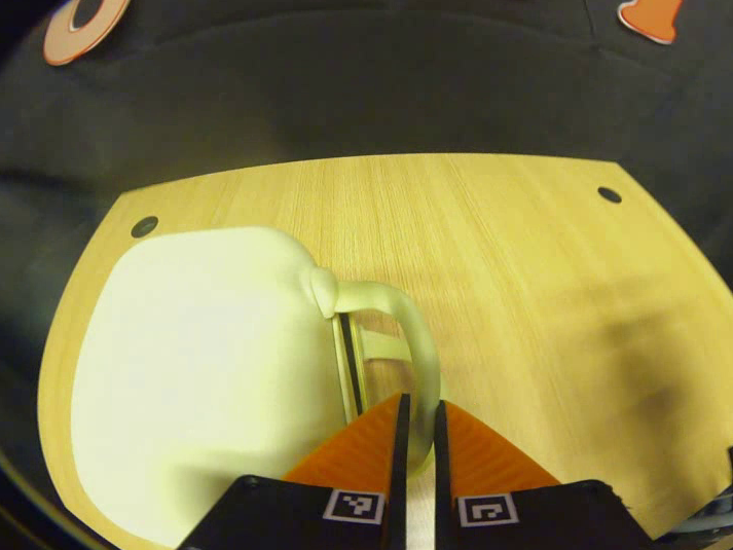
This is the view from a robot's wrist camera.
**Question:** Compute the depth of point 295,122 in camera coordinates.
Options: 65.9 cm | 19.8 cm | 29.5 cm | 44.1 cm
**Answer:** 44.1 cm

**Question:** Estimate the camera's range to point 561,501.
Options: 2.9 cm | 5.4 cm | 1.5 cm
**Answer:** 5.4 cm

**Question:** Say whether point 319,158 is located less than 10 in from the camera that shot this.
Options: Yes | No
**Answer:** No

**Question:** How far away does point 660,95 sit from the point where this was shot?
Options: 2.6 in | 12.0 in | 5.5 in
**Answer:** 12.0 in

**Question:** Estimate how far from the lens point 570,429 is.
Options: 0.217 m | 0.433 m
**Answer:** 0.217 m

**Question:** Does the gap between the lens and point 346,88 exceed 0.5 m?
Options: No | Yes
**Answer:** No

